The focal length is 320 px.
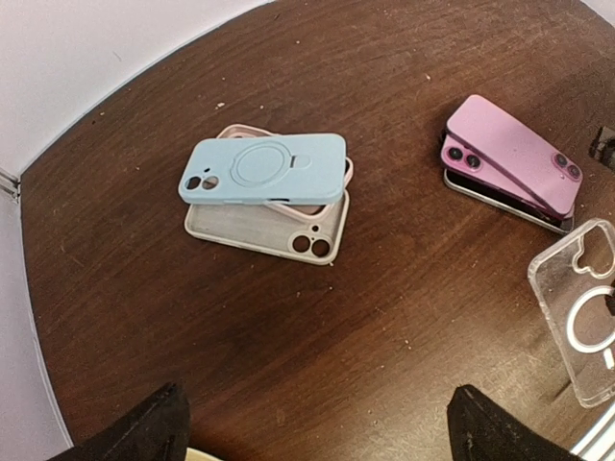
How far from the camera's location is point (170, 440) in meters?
0.08

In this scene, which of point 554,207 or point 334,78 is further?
point 334,78

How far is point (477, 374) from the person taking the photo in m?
0.24

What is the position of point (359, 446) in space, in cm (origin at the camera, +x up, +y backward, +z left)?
(-17.1, -23.1, -3.7)

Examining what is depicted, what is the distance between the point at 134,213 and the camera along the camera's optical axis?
326 millimetres

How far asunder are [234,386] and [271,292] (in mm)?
91

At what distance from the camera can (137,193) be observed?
335 mm

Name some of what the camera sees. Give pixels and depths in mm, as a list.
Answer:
- blue case [264, 168]: 277 mm
- beige case [259, 226]: 296 mm

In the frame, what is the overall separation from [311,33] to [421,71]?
0.16m

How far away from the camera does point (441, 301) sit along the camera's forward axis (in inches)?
10.25

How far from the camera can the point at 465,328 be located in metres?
0.25

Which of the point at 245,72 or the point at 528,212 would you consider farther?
the point at 245,72

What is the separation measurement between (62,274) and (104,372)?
0.14 m

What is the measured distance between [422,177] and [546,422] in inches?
10.44

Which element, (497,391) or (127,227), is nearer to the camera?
(497,391)

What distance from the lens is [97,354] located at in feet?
0.92

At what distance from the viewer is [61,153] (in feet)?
1.27

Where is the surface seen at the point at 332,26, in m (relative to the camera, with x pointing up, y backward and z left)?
(0.299, -0.384, -0.024)
